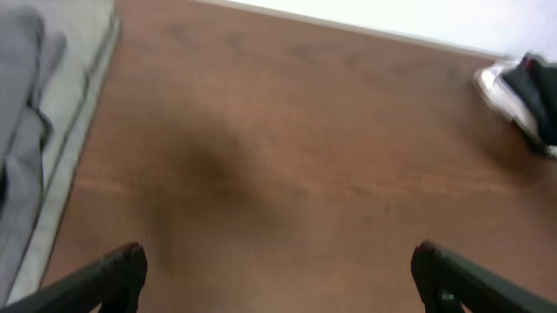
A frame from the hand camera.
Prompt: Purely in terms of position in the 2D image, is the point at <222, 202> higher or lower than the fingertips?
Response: Higher

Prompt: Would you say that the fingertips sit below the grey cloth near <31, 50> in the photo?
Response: Yes

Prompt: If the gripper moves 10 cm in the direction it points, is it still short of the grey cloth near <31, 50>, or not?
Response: Yes

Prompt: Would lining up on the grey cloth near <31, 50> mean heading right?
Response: No

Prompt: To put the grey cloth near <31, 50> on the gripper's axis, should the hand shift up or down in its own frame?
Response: Up

